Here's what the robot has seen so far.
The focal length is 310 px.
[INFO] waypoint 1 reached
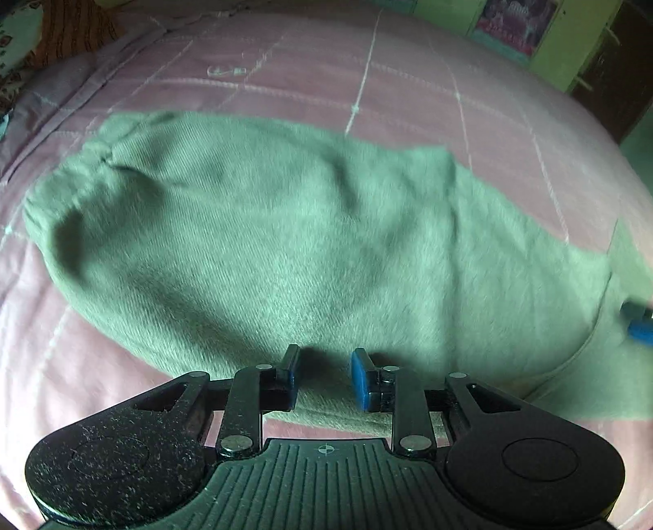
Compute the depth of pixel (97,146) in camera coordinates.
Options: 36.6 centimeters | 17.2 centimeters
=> 17.2 centimeters
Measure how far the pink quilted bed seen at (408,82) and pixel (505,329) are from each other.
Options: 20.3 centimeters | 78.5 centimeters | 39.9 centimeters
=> 39.9 centimeters
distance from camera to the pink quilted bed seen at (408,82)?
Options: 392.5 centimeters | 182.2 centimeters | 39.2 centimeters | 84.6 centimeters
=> 39.2 centimeters
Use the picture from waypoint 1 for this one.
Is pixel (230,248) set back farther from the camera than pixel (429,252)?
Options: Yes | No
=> No
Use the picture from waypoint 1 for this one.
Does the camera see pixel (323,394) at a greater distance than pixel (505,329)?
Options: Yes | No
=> No
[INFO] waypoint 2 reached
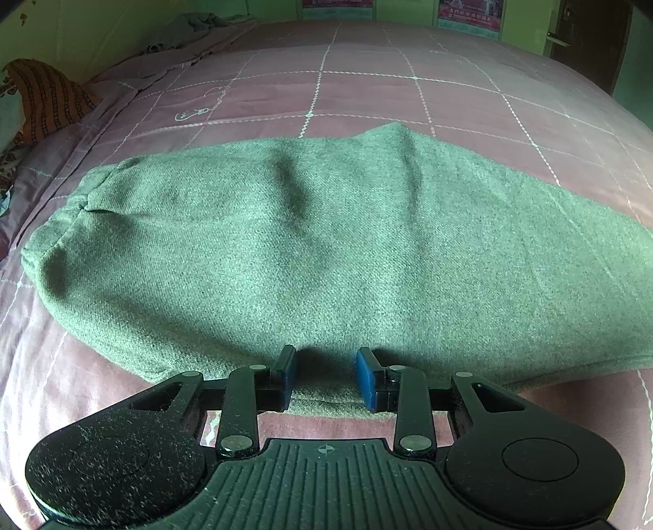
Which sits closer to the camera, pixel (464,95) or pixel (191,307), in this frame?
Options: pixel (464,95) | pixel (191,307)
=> pixel (191,307)
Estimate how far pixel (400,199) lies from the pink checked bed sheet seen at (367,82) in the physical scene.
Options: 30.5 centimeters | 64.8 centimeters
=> 30.5 centimeters
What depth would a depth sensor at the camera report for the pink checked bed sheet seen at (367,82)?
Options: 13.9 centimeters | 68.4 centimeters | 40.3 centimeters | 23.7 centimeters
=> 40.3 centimeters
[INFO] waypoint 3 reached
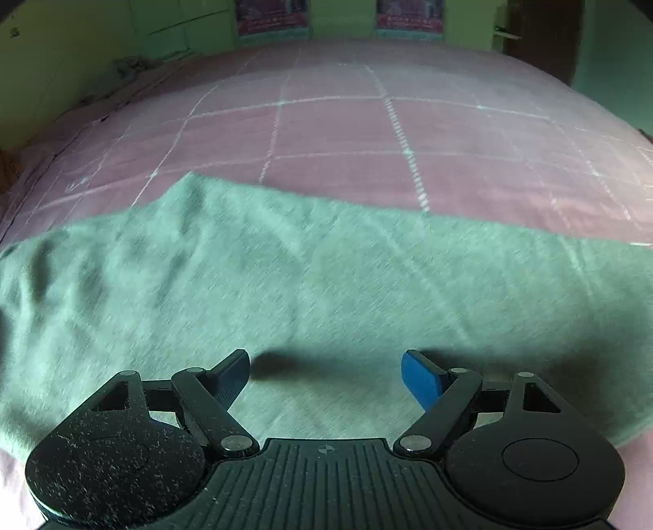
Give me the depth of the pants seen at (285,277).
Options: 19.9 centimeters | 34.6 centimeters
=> 19.9 centimeters
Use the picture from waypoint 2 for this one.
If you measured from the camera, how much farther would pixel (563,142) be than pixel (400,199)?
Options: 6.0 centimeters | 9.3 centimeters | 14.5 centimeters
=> 9.3 centimeters
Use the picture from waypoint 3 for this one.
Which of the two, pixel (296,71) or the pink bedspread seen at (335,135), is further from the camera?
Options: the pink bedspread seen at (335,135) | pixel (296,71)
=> pixel (296,71)
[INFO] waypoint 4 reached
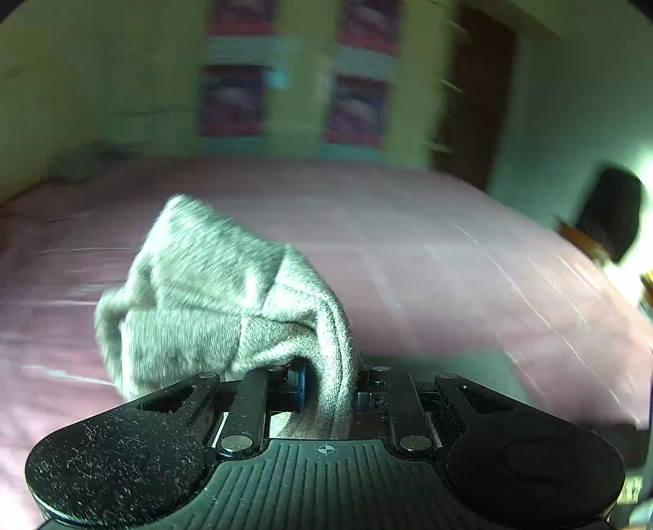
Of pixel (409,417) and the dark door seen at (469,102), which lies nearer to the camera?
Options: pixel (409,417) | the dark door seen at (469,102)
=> pixel (409,417)
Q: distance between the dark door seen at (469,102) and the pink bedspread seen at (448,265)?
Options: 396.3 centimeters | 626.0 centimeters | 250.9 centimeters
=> 250.9 centimeters
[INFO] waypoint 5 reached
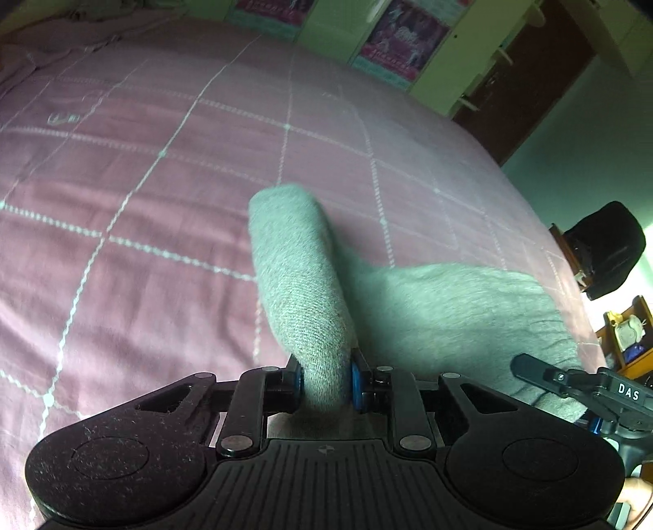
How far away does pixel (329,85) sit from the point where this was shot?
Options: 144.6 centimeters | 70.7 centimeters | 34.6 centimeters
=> 70.7 centimeters
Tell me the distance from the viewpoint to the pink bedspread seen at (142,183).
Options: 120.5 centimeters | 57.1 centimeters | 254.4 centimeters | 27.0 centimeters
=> 27.0 centimeters
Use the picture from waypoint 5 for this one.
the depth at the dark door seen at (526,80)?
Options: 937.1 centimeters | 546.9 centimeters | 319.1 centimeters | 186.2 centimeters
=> 186.2 centimeters
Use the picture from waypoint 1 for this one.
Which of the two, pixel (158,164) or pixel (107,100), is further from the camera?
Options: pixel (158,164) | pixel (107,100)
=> pixel (107,100)
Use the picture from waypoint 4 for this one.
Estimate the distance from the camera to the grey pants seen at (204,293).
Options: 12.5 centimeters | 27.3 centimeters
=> 12.5 centimeters
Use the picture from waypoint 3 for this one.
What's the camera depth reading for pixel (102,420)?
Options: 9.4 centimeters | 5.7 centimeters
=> 5.7 centimeters
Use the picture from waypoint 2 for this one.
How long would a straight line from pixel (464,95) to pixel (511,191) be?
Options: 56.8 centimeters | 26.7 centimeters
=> 26.7 centimeters
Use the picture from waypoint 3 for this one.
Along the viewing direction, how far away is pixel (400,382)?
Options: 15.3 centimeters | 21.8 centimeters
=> 15.3 centimeters
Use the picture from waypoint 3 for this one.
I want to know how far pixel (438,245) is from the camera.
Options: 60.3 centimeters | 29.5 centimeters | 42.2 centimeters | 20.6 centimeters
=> 20.6 centimeters
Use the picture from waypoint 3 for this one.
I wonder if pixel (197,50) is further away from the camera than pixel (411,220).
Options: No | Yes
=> Yes
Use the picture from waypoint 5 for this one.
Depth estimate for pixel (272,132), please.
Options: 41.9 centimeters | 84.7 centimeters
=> 41.9 centimeters
